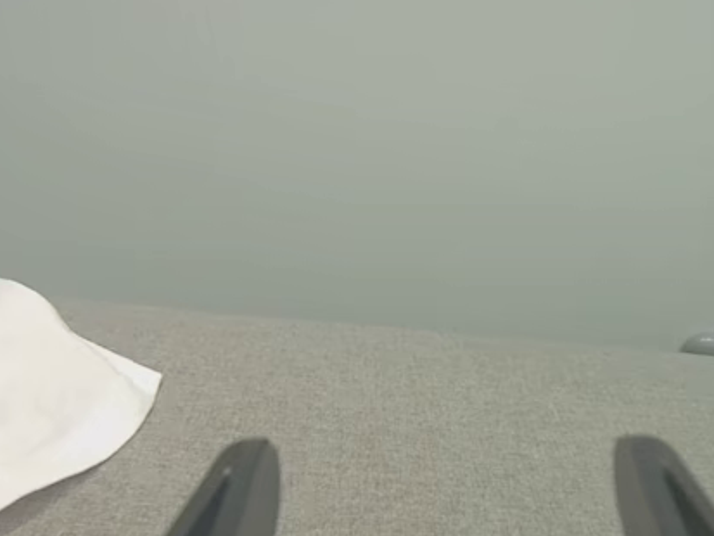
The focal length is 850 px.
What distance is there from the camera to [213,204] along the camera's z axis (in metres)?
0.691

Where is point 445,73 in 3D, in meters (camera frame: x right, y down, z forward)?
(0.066, -0.138, 0.640)

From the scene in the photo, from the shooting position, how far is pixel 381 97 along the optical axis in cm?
65.0

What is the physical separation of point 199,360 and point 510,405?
132 mm

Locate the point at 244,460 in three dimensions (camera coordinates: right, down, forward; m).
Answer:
(-0.013, 0.022, 0.098)

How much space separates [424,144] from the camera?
66.1 cm

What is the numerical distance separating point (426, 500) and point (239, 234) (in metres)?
0.448

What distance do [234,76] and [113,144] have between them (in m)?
0.106

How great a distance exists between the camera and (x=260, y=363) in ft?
1.204

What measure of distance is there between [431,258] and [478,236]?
0.138 ft

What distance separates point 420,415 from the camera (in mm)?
331

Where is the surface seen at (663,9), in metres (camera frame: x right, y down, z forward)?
(0.218, -0.183, 0.612)

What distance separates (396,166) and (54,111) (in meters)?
0.251

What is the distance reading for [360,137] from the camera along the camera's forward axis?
66.3cm

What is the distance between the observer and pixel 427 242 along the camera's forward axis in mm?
693

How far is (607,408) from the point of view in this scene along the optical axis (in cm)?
34.6

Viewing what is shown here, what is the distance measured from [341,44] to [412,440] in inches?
15.46

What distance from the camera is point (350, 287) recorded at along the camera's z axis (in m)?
0.712
